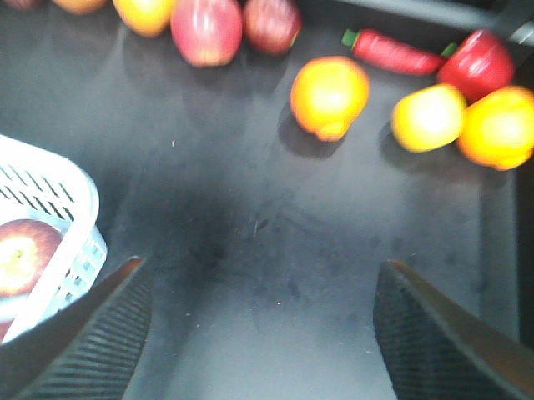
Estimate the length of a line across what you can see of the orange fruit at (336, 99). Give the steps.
True size ≈ 8.9 cm
Edge pixels: (298, 75), (359, 114)
Size in the image = √((359 - 298)² + (114 - 75)²) = 72 px
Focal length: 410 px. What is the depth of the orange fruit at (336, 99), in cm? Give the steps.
Distance from the camera = focal length × true size / size in the image = 410 × 8.9 / 72 = 50.7 cm
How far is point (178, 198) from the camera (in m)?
0.499
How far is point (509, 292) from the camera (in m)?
0.483
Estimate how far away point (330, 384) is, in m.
0.424
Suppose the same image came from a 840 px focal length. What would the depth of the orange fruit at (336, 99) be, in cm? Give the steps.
Distance from the camera = focal length × true size / size in the image = 840 × 8.9 / 72 = 103.8 cm
